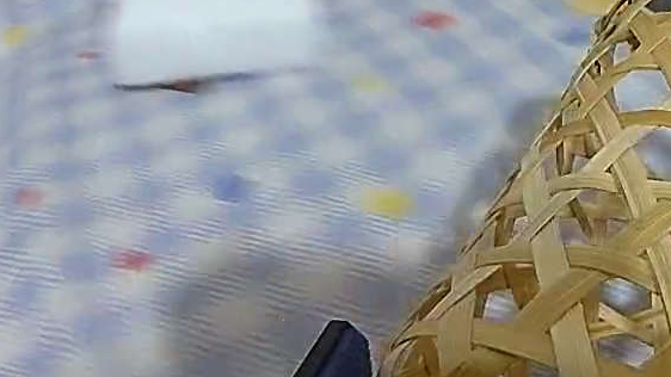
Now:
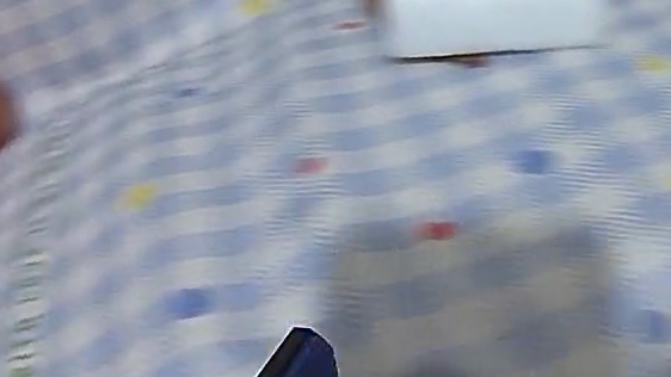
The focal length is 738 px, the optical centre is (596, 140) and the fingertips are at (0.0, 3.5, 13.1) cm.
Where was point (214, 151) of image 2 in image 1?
out of view
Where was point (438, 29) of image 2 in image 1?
[158, 55]
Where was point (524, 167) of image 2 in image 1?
[221, 193]
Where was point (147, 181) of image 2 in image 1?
out of view
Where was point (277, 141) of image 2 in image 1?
[8, 174]
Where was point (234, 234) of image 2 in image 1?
out of view
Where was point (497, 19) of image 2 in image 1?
[214, 44]
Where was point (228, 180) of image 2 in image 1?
out of view
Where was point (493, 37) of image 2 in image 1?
[211, 62]
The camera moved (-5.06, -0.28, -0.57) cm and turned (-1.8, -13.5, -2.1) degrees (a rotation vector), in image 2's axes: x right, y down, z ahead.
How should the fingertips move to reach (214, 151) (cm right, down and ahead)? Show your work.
In image 1: out of view, so can't triangulate
Estimated depth ≈ 30.2 cm
Right of the camera ≈ -17.3 cm
Down from the camera ≈ 0.5 cm
From the fingertips = (right, down, depth) - fingertips = (-17.3, 0.5, 30.2) - (0.0, 3.5, 13.1) = (-17.3, -3.0, 17.1) cm
Would the fingertips close on that exact spot? no
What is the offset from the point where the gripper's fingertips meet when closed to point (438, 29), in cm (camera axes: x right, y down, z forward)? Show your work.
In image 1: (158, 55)
Lens distortion: too large to triangulate
Estimated depth ≈ 33.0 cm
Right of the camera ≈ -7.2 cm
Down from the camera ≈ -5.1 cm
From the fingertips = (right, down, depth) - fingertips = (-7.2, -5.1, 33.0) - (0.0, 3.5, 13.1) = (-7.2, -8.6, 19.9) cm
Would the fingertips close on that exact spot? no
